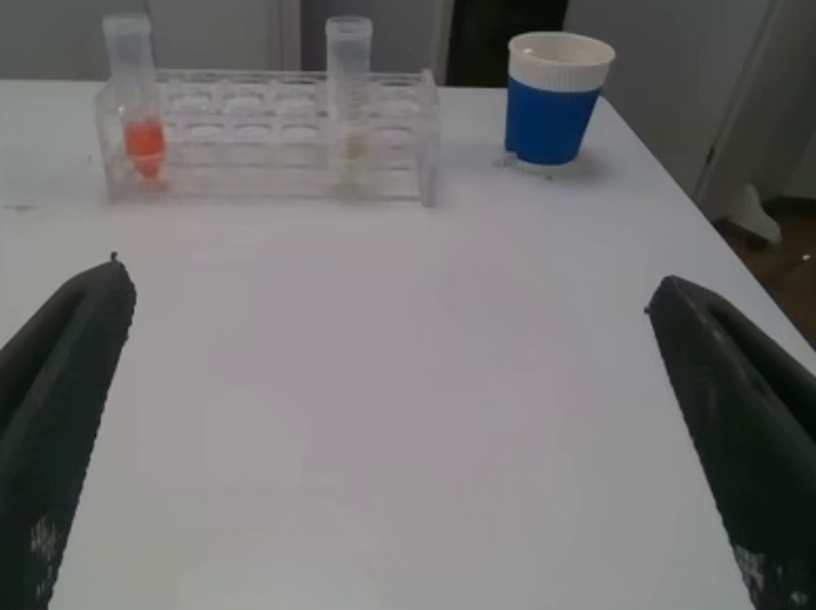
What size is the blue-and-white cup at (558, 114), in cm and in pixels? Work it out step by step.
Actual size ≈ 10.4 cm
Edges: (555, 165), (563, 31)
Size in pixels = sqrt((563 - 555)^2 + (165 - 31)^2) = 134 px
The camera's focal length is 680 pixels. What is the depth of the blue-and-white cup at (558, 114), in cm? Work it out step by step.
Depth = focal length * actual size / size in pixels = 680 * 10.4 / 134 = 52.8 cm
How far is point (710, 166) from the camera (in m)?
1.59
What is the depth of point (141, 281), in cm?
42.1
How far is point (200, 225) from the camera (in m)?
0.47
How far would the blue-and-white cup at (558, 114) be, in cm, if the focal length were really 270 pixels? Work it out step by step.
Depth = focal length * actual size / size in pixels = 270 * 10.4 / 134 = 21.0 cm
